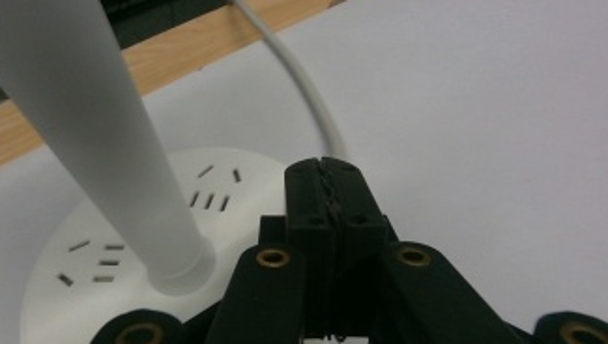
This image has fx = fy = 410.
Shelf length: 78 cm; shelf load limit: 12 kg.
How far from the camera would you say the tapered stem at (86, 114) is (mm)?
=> 80 mm
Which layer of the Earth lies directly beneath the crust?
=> The mantle lies directly beneath the Earth's crust.
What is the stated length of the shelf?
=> The stated length of the shelf is 78 cm.
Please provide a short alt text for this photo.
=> A closed black gripper faces a round white base with socket slots and an upright column on a pale surface.
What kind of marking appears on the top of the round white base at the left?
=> Groups of short, dark slots
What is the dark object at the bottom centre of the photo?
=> A black robotic gripper
